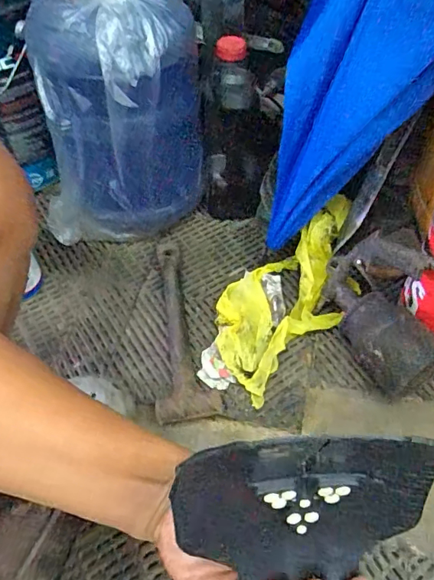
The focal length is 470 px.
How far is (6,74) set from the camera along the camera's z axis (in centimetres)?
80.5

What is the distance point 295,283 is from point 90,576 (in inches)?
20.81

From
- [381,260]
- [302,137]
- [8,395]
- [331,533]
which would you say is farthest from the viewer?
[302,137]

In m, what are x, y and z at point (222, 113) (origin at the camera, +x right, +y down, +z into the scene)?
(0.010, -0.304, 0.785)

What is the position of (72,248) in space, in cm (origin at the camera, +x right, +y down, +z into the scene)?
(-27.0, -8.1, 89.5)

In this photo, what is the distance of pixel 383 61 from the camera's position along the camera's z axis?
65.8cm

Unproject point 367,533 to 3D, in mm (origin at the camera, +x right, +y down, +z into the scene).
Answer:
(81, 129, 253)

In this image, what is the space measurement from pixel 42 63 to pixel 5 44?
0.524ft

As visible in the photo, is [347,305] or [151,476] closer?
[151,476]

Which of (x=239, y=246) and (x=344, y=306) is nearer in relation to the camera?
(x=344, y=306)

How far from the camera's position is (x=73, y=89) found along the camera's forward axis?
0.675 m

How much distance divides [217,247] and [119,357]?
0.285 metres

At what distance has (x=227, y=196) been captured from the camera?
2.973 feet

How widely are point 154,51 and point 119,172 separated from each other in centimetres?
20.4

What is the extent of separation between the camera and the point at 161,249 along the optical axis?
880mm

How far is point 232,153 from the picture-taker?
33.35 inches

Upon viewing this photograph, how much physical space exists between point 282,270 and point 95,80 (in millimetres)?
437

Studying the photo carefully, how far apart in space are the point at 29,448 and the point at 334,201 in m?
0.666

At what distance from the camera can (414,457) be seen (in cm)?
21.5

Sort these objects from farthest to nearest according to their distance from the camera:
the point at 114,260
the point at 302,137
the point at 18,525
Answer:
the point at 114,260
the point at 302,137
the point at 18,525

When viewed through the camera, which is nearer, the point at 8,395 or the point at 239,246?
the point at 8,395

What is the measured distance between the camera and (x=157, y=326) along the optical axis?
31.51 inches

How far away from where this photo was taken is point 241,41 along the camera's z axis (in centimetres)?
79.8
